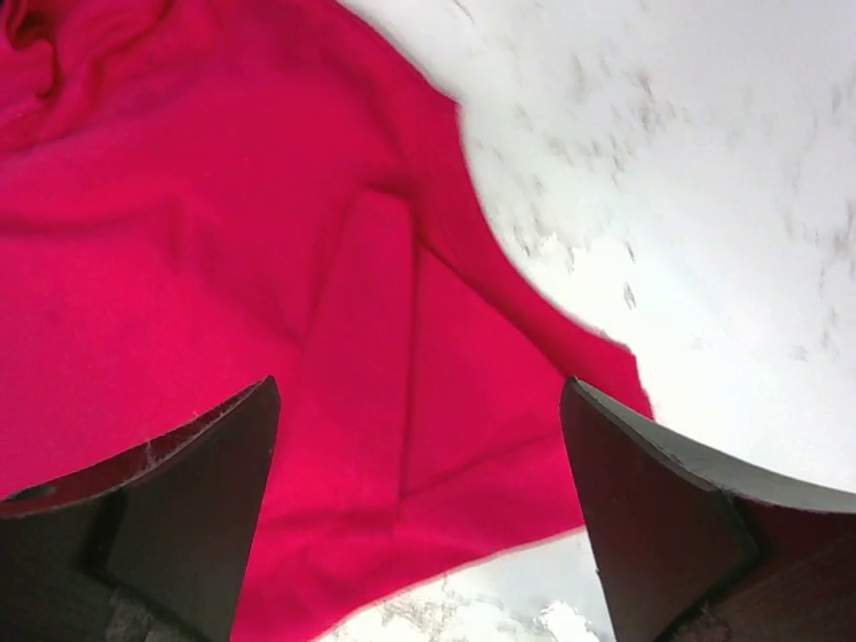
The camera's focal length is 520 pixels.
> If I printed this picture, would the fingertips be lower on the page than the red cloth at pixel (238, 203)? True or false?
True
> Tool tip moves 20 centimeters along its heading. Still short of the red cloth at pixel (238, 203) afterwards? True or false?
False
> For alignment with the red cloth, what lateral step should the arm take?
Left by 9.3 centimeters
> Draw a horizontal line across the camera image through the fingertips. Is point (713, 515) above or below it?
Below
